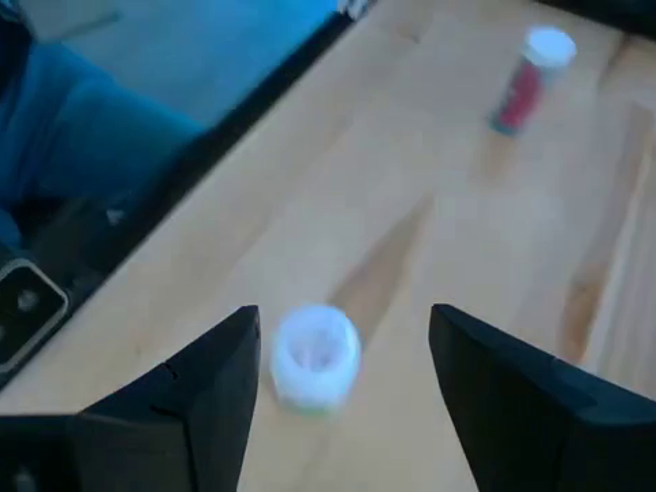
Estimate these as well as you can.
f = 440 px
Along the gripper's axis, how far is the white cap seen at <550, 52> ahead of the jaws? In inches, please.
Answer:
6.8 in
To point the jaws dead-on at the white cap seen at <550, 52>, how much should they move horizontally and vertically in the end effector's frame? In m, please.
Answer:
Right by 0.123 m; up by 0.071 m
